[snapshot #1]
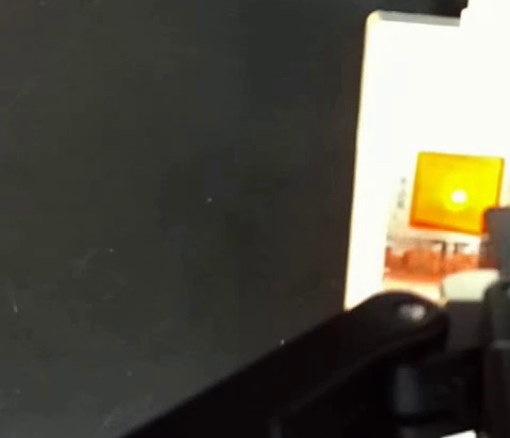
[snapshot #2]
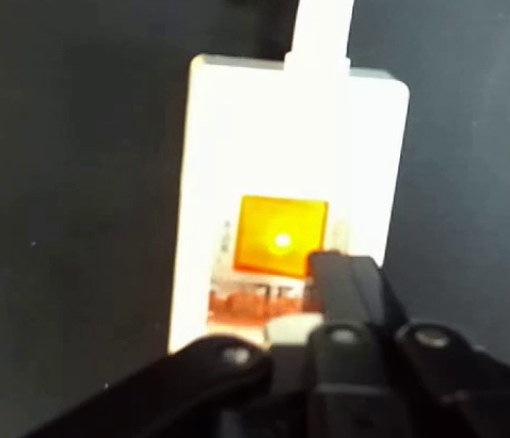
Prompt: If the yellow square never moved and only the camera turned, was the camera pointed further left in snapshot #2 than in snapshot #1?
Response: no

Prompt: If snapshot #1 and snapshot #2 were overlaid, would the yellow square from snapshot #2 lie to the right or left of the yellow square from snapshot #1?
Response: left

